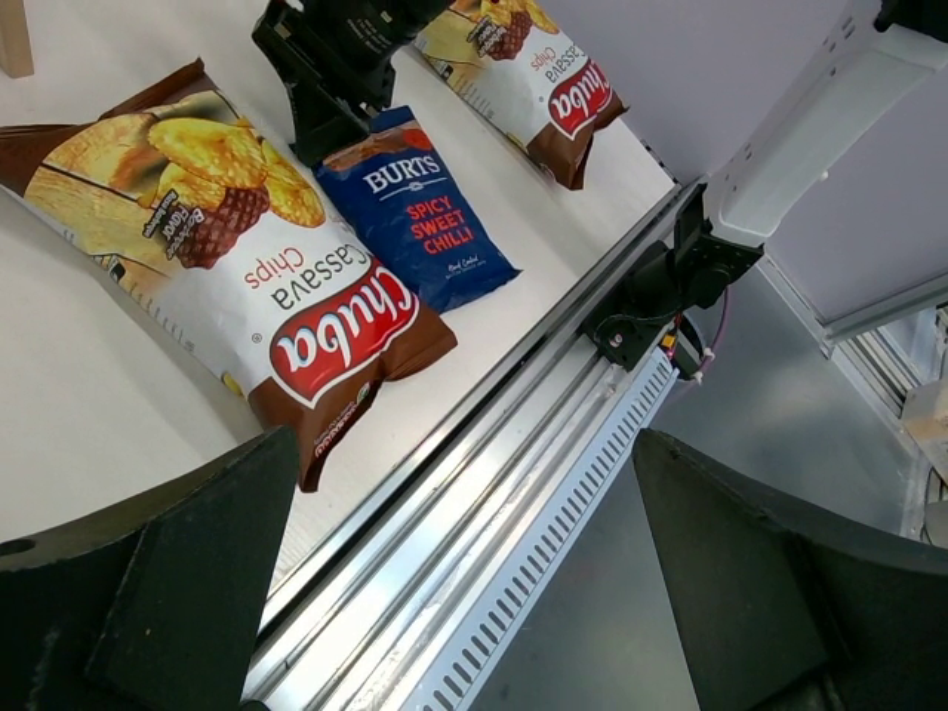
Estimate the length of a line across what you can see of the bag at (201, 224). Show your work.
True size ~ 22.8 cm
Endpoints: (98, 121), (372, 396)
Apparent size = sqrt((372 - 98)**2 + (396 - 121)**2) = 388 px
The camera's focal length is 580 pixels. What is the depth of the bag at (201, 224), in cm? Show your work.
Depth = focal length * true size / apparent size = 580 * 22.8 / 388 = 34.1 cm
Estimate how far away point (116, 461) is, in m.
0.341
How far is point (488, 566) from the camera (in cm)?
43.5
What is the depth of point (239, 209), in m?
0.348
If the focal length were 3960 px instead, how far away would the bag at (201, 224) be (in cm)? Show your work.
Depth = focal length * true size / apparent size = 3960 * 22.8 / 388 = 232.7 cm
